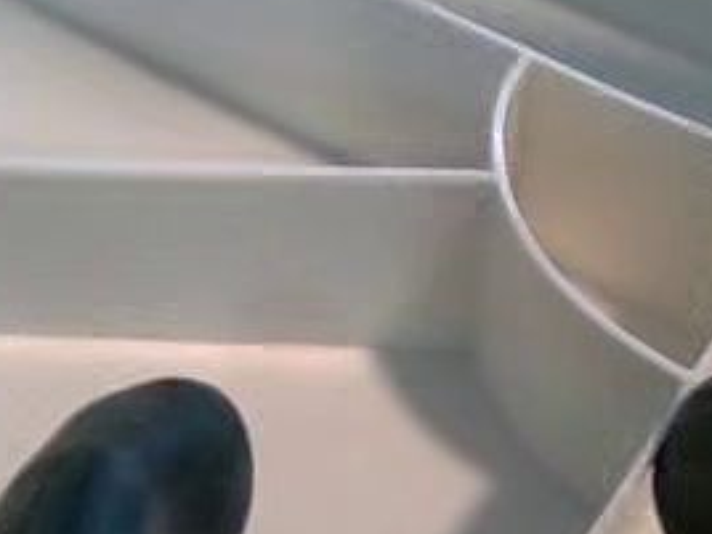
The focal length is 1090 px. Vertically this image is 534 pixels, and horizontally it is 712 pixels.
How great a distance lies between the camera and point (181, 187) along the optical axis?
128 mm

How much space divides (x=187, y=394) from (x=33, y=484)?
22 millimetres

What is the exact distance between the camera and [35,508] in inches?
2.74

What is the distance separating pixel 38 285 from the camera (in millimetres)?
141

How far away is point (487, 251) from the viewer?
0.13 meters

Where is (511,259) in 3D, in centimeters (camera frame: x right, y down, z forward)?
(1.9, -0.1, 12.9)

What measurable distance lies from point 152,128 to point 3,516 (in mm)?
115

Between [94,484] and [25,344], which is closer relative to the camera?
[94,484]

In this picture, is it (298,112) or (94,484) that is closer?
(94,484)

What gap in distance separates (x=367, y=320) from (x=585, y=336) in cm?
3.2

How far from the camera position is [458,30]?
0.484 feet

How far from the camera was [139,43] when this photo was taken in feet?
0.62

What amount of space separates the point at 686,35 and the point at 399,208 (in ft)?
0.28

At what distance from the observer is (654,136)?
131 mm

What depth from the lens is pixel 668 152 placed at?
13.2cm

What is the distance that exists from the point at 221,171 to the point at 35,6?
0.09m

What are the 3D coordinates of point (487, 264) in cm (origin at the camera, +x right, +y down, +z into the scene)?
(1.6, 0.0, 13.4)

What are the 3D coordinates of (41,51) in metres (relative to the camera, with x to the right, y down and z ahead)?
(-0.056, -0.038, 0.195)

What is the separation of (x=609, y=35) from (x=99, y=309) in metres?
0.11

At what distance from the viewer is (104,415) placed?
8.4 cm
